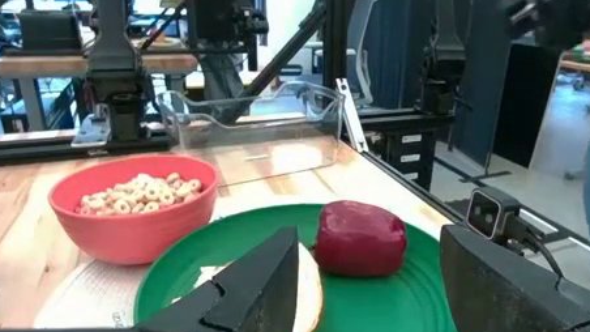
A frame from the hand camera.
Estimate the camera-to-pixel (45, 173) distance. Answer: 25.5 inches
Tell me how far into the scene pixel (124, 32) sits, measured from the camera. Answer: 26.2 inches
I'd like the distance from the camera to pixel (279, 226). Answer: 16.9 inches
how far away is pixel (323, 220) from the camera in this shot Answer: 14.7 inches
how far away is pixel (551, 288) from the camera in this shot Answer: 2.6 inches
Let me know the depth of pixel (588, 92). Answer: 134.1 inches
